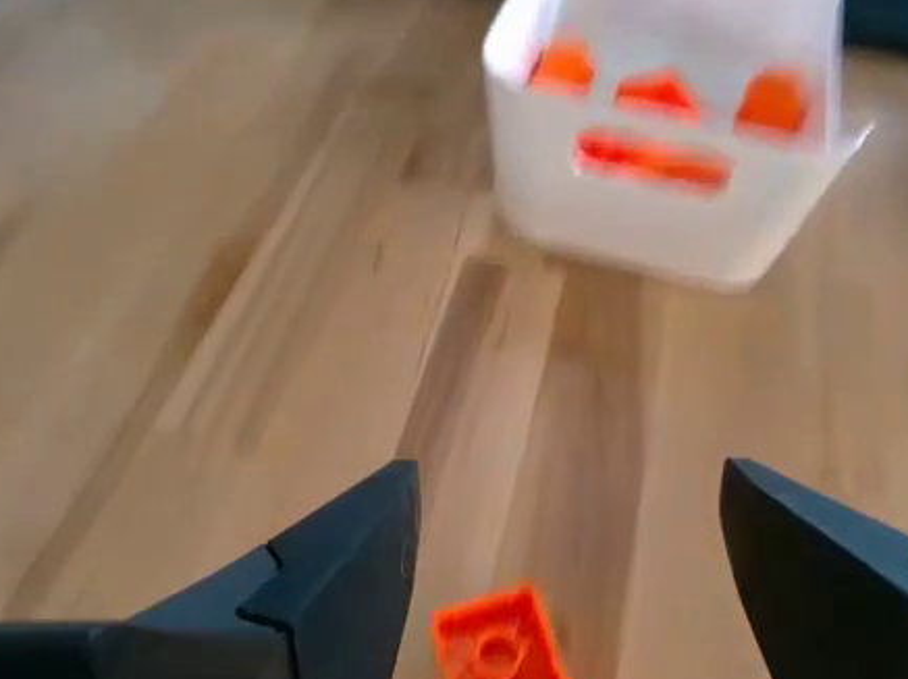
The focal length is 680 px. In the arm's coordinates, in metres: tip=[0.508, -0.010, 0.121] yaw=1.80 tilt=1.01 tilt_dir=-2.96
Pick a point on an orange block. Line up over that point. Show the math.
Orange block: pixel (505, 671)
Where the gripper would land: (529, 642)
Gap right in the image ~ -0.007 m
Gap up in the image ~ -0.007 m
Image right, in the arm's axes = (cos(yaw), sin(yaw)) = (cos(1.80), sin(1.80)) = (-0.227, 0.974)
Image up, in the arm's axes = (-sin(yaw), cos(yaw)) = (-0.974, -0.227)
Move = gap right * image right + gap up * image up = -0.007 * (-0.227, 0.974) + (-0.007) * (-0.974, -0.227) = (0.008, -0.005) m
Target = tip + move = (0.508, -0.010) + (0.008, -0.005) = (0.516, -0.015) m
Length of the move = sqrt(0.008**2 + (-0.005)**2) = 0.009 m
Lined up to begin with (within 0.02 m)? 0.009 < 0.02, so yes
